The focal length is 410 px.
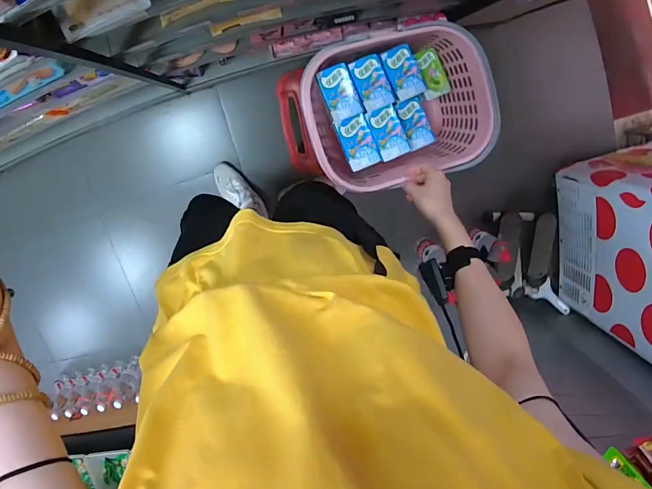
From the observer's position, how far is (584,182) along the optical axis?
1.429 meters

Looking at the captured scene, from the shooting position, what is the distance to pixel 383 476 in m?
0.210

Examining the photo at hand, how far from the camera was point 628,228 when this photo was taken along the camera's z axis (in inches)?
47.53

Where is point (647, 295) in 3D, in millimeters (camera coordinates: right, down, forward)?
(1227, 221, 1175)

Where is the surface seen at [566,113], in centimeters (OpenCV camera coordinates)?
(116.0, -59.1, 161.5)

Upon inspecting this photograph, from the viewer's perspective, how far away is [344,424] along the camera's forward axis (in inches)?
9.77

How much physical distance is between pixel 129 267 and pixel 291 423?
1538mm

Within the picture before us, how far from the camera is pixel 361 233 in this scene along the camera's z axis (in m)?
0.578

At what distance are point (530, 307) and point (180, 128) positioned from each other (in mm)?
1879

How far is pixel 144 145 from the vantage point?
1.431 m

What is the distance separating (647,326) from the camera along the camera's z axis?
119.4cm

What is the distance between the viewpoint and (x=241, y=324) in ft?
1.169

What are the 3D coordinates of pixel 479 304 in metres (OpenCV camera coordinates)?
(0.213, 0.086, 0.534)

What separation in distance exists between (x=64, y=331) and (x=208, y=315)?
1680mm

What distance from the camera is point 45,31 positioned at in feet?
1.400
